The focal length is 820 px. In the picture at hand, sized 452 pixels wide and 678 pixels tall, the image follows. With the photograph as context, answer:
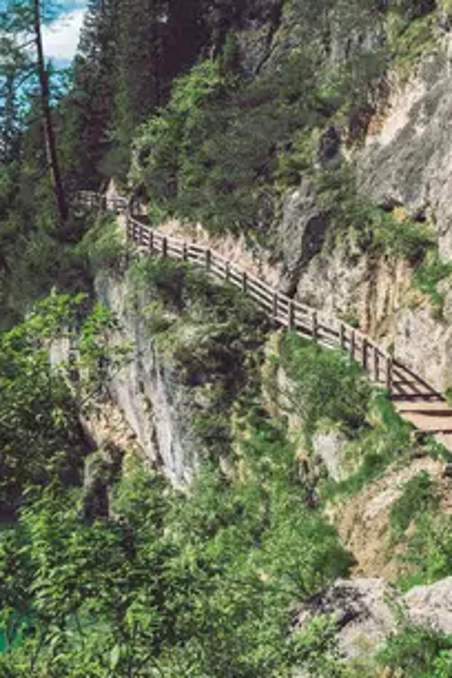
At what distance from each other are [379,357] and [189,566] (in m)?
13.0

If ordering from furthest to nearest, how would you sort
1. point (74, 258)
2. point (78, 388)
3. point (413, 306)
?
point (74, 258), point (413, 306), point (78, 388)

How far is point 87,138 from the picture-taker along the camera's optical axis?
150ft

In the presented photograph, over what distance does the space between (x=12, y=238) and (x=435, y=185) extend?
96.7 ft

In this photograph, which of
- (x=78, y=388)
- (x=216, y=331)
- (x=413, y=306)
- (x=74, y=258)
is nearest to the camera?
(x=78, y=388)

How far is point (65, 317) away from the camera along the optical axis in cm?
864

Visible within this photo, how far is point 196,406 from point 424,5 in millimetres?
13773

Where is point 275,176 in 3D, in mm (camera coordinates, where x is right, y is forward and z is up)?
(1721, 27983, 5632)

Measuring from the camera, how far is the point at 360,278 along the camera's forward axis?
22.4 metres

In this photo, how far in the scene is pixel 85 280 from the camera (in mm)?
35654

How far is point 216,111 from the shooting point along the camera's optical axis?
1306 inches

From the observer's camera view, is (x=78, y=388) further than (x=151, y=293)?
No

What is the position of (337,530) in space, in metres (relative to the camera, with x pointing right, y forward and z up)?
(2.04, 15.33, -3.44)

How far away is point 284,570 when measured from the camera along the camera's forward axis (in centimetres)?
1286

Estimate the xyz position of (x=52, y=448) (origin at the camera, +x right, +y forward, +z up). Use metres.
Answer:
(-1.67, 8.12, -1.04)

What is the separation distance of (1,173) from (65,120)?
485 centimetres

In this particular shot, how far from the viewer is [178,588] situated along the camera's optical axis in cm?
669

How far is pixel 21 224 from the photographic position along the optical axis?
43.9 meters

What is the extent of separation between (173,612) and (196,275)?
20.4 meters

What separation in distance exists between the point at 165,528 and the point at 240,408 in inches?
559

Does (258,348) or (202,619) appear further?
(258,348)

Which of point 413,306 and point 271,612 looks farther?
point 413,306

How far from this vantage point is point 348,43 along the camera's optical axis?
89.8 feet
